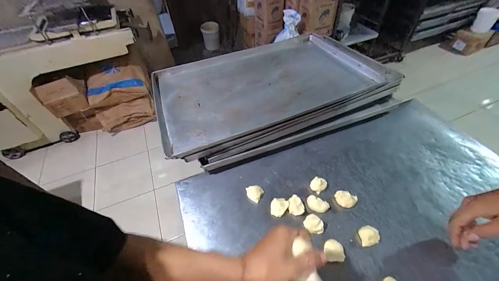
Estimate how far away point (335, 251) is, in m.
0.502
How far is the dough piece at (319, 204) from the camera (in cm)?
57.4
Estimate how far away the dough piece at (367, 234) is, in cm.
52.1
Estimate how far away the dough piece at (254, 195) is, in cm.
60.0
